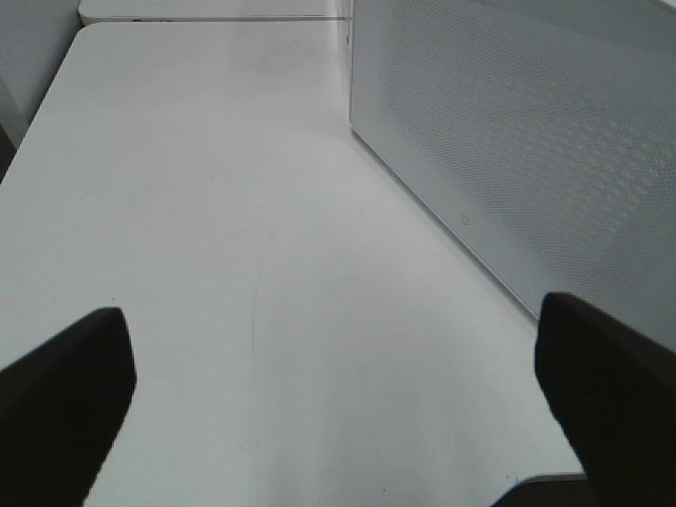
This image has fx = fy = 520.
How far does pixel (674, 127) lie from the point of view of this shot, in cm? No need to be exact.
25
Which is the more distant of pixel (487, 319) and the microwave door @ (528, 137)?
pixel (487, 319)
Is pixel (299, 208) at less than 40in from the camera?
yes
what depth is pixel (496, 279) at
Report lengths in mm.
427
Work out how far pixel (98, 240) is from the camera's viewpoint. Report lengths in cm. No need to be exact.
45
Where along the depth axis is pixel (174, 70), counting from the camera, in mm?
622
